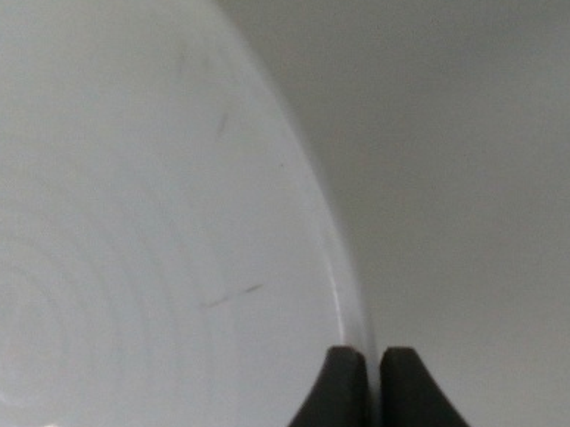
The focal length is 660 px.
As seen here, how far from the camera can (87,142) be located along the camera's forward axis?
132 millimetres

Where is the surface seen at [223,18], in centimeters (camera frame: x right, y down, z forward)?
(-1.7, -5.5, 19.1)

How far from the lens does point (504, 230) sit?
0.581 ft

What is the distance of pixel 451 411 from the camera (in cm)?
9.1

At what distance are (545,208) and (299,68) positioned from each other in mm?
77

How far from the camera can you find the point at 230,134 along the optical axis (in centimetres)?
12.5

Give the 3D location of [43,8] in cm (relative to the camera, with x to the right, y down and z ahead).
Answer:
(-4.6, -3.9, 13.0)

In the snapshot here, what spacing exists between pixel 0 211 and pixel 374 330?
103mm

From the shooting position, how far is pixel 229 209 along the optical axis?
128mm

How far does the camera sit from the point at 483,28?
0.176 m

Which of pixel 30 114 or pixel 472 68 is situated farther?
pixel 472 68

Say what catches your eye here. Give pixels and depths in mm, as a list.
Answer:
- white bowl (56, 234): 137 mm

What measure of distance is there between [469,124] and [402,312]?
0.055 metres

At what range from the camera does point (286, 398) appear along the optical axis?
13.0 centimetres

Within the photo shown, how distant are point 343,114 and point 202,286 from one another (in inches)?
2.94

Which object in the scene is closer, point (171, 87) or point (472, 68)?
point (171, 87)

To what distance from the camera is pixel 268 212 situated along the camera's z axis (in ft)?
0.414

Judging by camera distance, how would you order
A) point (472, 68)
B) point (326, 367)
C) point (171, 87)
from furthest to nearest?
point (472, 68), point (171, 87), point (326, 367)
